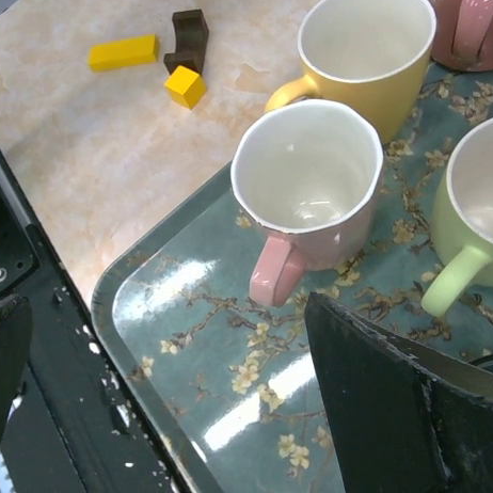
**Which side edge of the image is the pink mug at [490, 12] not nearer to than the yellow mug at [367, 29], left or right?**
left

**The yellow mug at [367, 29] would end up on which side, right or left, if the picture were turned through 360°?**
right

